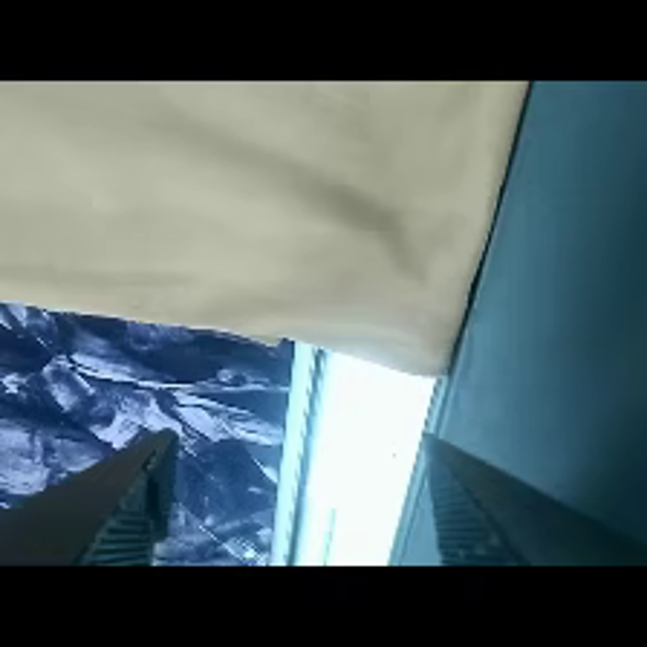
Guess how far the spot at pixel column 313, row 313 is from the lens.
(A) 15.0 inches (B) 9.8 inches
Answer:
B
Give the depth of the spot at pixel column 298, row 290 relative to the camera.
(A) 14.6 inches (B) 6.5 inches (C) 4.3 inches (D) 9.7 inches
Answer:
D
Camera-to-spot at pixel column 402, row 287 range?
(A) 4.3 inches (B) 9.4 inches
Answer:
B
